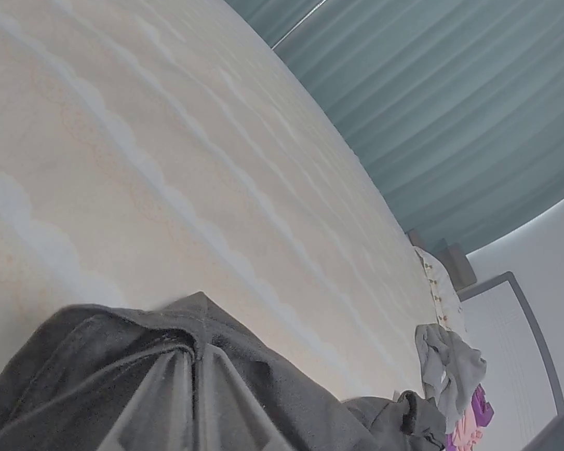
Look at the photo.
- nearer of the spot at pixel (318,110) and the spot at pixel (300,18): The spot at pixel (318,110).
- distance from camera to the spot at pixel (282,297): 19.3 cm.
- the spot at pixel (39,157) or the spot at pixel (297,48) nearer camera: The spot at pixel (39,157).
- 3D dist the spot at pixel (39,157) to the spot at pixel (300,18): 143.1 cm.
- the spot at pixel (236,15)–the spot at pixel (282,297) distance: 104.5 cm.
